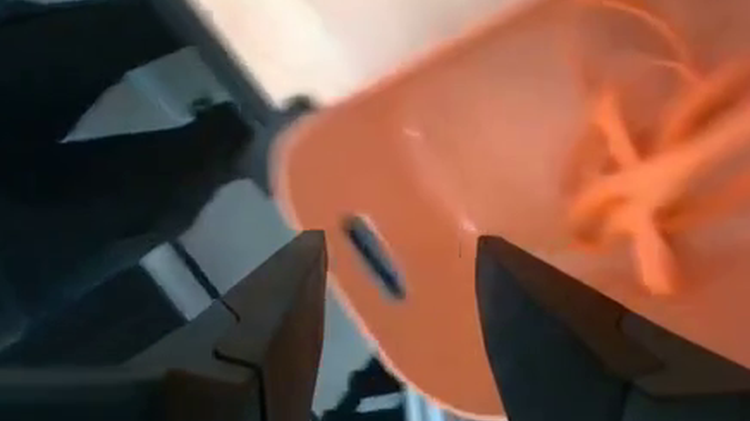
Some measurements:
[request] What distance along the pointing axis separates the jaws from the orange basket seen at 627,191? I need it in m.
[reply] 0.042 m
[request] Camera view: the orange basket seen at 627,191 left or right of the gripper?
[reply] right
